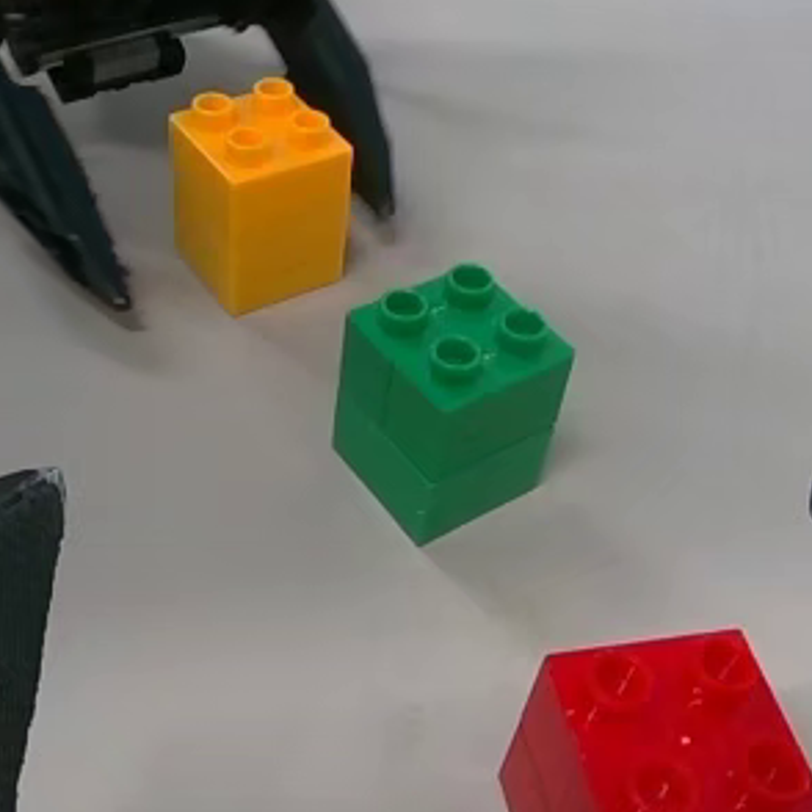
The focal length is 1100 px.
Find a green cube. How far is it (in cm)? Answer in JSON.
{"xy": [454, 399], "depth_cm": 18.4}
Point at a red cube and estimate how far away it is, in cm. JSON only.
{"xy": [667, 791], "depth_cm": 13.5}
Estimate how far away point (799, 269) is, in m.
0.27
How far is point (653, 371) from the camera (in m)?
0.24
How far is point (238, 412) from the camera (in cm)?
22.8
